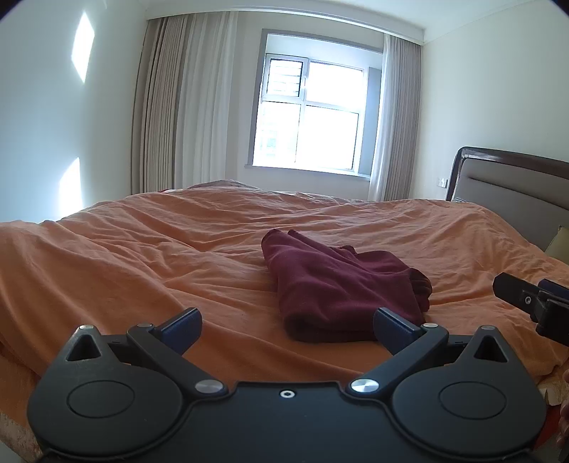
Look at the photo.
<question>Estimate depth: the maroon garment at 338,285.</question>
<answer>33.9 cm, roughly.</answer>
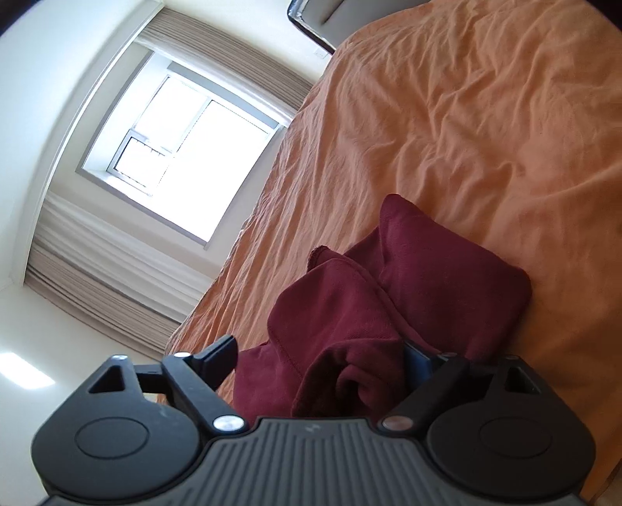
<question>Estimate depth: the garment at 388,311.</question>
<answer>15.8 cm, roughly.</answer>
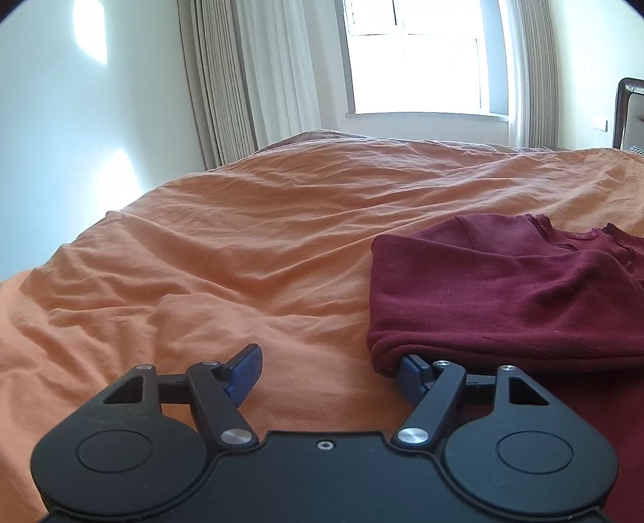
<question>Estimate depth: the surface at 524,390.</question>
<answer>7.8 cm, roughly.</answer>
